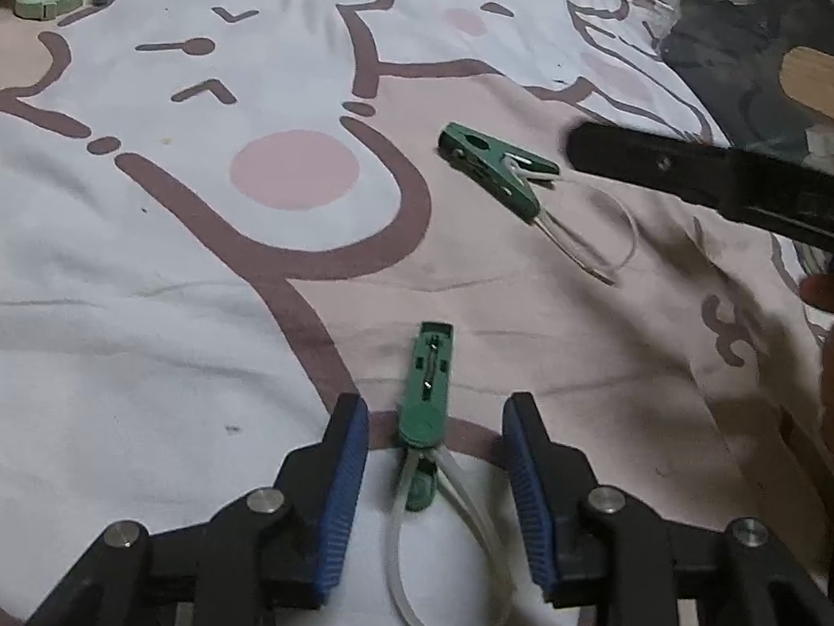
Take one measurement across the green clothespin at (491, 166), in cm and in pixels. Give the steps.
Actual span ~ 4.3 cm
Edges: (438, 139), (531, 188)
Span in the image = sqrt((531 - 438)**2 + (188 - 139)**2) = 105 px
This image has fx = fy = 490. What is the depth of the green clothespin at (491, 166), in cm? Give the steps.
Depth = focal length * actual span / span in the image = 490 * 4.3 / 105 = 20.1 cm
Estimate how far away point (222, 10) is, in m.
0.23
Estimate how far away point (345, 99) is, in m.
0.20
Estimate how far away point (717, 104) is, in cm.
34.8
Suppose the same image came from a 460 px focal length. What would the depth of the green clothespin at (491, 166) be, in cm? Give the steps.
Depth = focal length * actual span / span in the image = 460 * 4.3 / 105 = 18.8 cm
